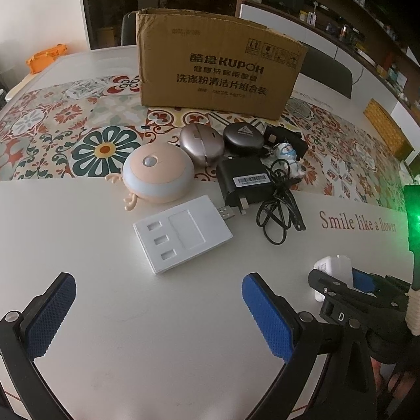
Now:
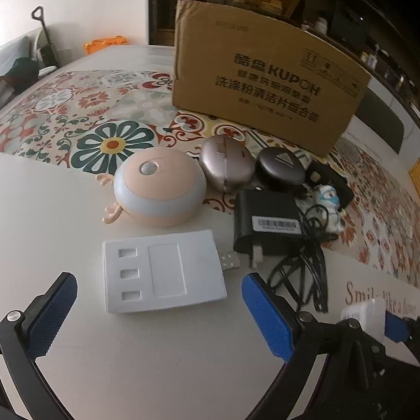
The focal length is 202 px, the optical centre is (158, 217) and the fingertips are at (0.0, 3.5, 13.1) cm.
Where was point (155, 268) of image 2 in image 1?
[178, 230]
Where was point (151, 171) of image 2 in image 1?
[153, 163]
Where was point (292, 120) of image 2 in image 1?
[245, 97]
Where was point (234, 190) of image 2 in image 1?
[212, 163]
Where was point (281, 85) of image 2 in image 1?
[231, 71]
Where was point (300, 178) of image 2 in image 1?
[260, 143]
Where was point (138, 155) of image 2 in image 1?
[135, 153]
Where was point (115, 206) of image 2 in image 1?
[130, 196]
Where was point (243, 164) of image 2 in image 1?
[215, 142]
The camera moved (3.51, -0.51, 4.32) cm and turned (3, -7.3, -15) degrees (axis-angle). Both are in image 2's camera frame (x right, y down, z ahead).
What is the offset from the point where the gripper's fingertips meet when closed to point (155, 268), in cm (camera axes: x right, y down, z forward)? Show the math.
Same point in image 1: (178, 230)
Lens distortion: small
Corrected for the turn = (178, 230) rotated by (-3, 7.3, 15) degrees = (199, 249)
Shift in x = 199 - 155 = 44 px
Pixels from centre = 199 - 158 = 41 px
Depth = (focal length · move right - pixels from centre · move ahead) / shift = (202 · 3.51 - 41 · 4.32) / 44 = (709.02 - 177.12) / 44 = 531.9 / 44 = 12.1 cm
Right of the camera = (x - centre x) · depth / focal length = (155 - 158) · 12.1 / 202 = -0.2 cm
Down from the camera = (y - centre y) · depth / focal length = (268 - 217) · 12.1 / 202 = 3.1 cm
From the fingertips = (right, down, depth) - fingertips = (-0.2, 3.1, 12.1) - (0.0, 3.5, 13.1) = (-0.2, -0.4, -1.0) cm
Between the fingers? yes
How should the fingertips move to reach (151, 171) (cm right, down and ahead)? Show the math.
Same point in image 1: (153, 163)
Lens distortion: small
Corrected for the turn = (153, 163) rotated by (-3, 7.3, 15) degrees = (191, 178)
Shift in x = 191 - 151 = 40 px
Pixels from centre = 191 - 158 = 33 px
Depth = (focal length · move right - pixels from centre · move ahead) / shift = (202 · 3.51 - 33 · 4.32) / 40 = (709.02 - 142.56) / 40 = 566.46 / 40 = 14.2 cm
Right of the camera = (x - centre x) · depth / focal length = (151 - 158) · 14.2 / 202 = -0.5 cm
Down from the camera = (y - centre y) · depth / focal length = (171 - 217) · 14.2 / 202 = -3.2 cm
From the fingertips = (right, down, depth) - fingertips = (-0.5, -3.2, 14.2) - (0.0, 3.5, 13.1) = (-0.5, -6.7, 1.1) cm
Between the fingers? no
